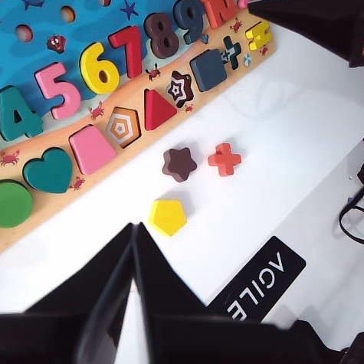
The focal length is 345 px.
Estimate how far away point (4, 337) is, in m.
0.059
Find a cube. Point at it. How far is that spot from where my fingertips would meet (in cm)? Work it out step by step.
Where the fingertips would meet: pixel (138, 233), depth ≈ 13.7 cm
Cube: pixel (212, 70), depth ≈ 35.4 cm
Forward = object depth - fingertip depth = 35.4 - 13.7 = 21.7 cm
Right of the fingertips ≈ 6.7 cm
Down from the fingertips ≈ -13.4 cm
Total distance = √(forward² + right² + down²) = √(21.7² + 6.7² + (-13.4)²) = 26.4 cm
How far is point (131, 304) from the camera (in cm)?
30.6
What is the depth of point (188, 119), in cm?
35.6
